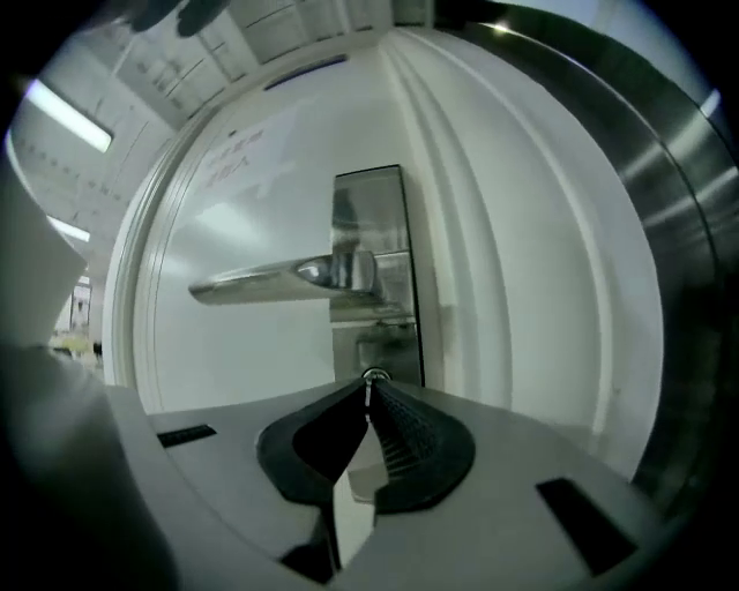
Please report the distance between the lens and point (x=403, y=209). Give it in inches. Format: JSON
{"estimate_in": 5.6}

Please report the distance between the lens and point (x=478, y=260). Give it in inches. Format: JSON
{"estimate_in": 3.9}

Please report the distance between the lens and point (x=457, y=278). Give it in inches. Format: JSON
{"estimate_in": 4.0}

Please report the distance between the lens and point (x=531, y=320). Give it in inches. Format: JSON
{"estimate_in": 3.2}

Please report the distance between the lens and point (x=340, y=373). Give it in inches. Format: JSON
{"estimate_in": 5.1}

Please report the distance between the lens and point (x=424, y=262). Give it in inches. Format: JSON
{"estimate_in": 5.3}

